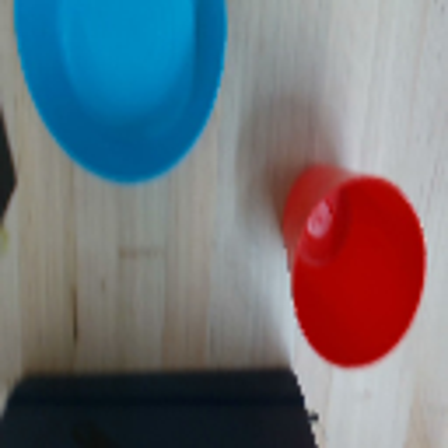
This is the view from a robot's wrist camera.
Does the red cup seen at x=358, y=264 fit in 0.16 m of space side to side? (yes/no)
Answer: yes
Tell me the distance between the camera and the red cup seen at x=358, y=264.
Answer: 0.272 m
